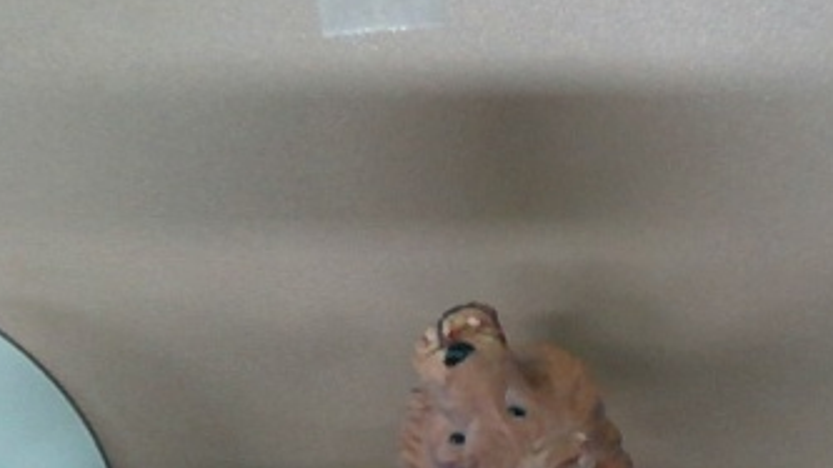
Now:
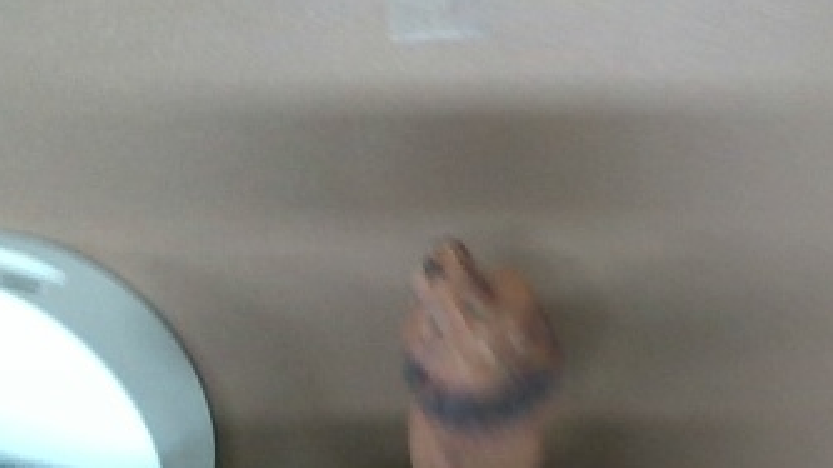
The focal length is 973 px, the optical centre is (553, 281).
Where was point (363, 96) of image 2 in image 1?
[291, 104]
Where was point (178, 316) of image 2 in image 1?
[73, 373]
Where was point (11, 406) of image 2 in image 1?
out of view
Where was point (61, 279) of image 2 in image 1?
out of view
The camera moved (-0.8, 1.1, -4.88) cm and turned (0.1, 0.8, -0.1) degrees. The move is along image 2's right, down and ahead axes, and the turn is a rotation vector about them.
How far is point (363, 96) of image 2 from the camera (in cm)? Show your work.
In image 1: (291, 104)
Lens distortion: small
Without the rotation = (291, 104) rotated by (-0.1, -0.8, 0.1) degrees = (277, 105)
Disparity in x = 277 - 363 = -86 px
Pixels from centre = 277 - 553 = -276 px
Depth = (focal length × move right - pixels from centre × move ahead) / disparity = (973 × (-0.8) - (-276) × (-4.88)) / (-86) = (-778.4 - 1346.88) / (-86) = -2125.28 / (-86) = 24.7 cm
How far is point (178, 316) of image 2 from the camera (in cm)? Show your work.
In image 1: (73, 373)
Lens distortion: small
Without the rotation = (73, 373) rotated by (-0.1, -0.8, 0.1) degrees = (56, 375)
Disparity in x = 56 - 178 = -122 px
Pixels from centre = 56 - 553 = -497 px
Depth = (focal length × move right - pixels from centre × move ahead) / disparity = (973 × (-0.8) - (-497) × (-4.88)) / (-122) = (-778.4 - 2425.36) / (-122) = -3203.76 / (-122) = 26.3 cm
